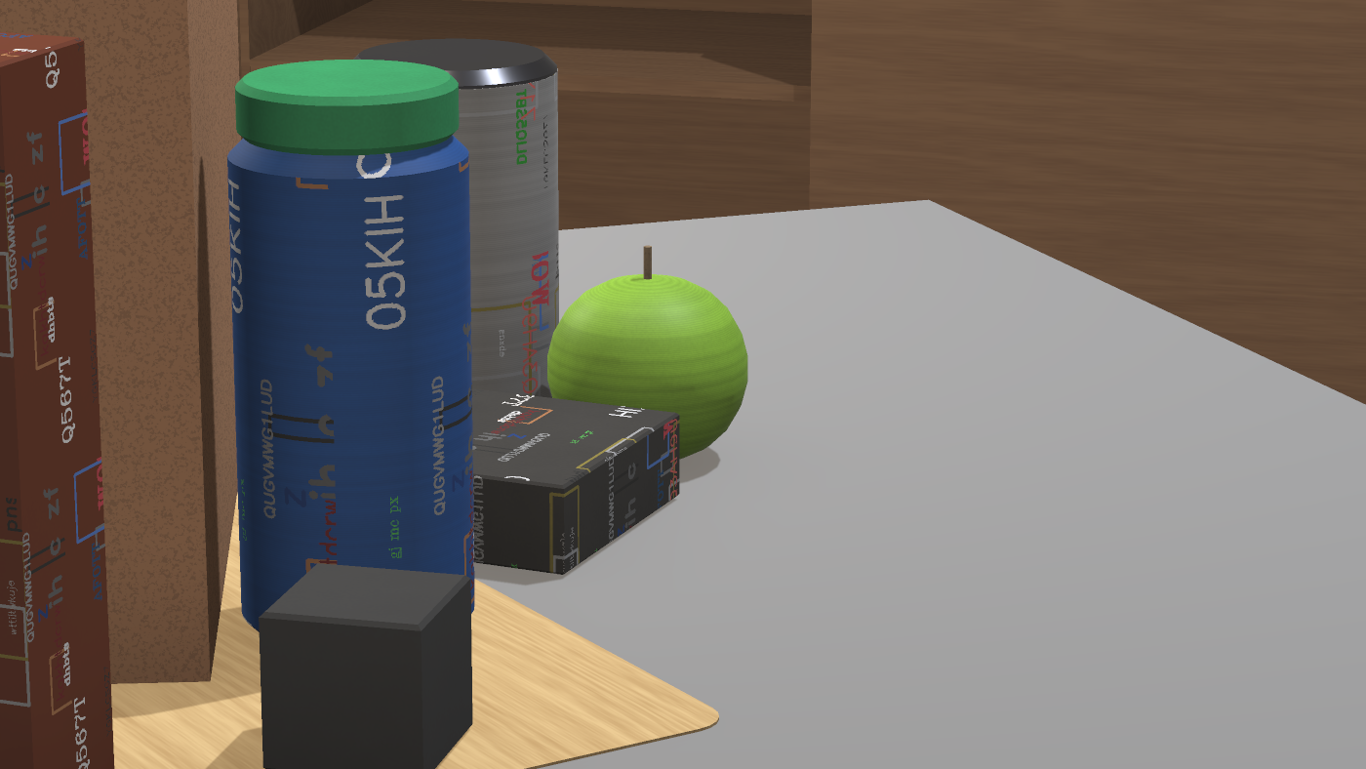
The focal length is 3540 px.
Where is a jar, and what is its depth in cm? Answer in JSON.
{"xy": [350, 323], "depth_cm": 89.5}
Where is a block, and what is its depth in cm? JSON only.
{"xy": [366, 669], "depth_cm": 83.5}
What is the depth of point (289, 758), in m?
0.846
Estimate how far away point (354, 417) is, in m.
0.901
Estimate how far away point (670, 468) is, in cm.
105.7
